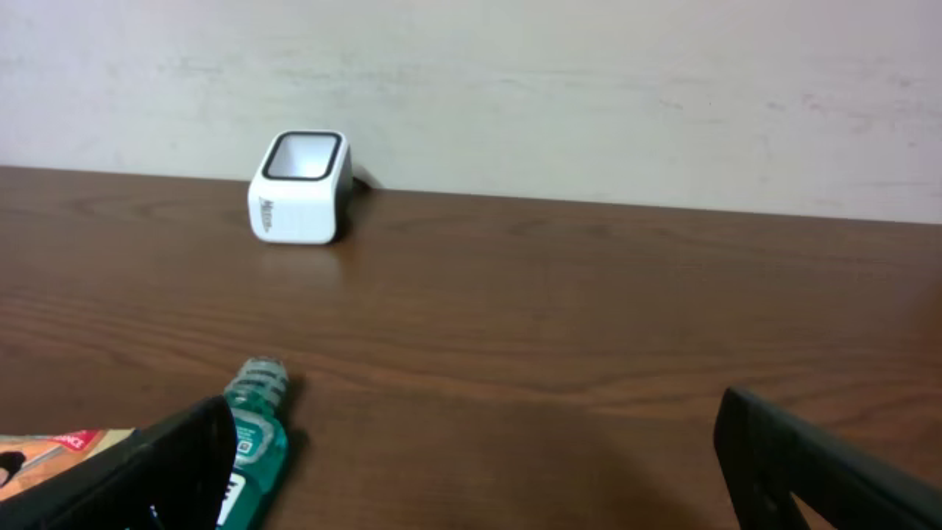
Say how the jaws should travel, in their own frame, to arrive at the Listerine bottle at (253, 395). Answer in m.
0.126 meters left, 0.116 meters down, 0.149 meters forward
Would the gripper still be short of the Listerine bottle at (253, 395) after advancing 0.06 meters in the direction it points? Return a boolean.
true
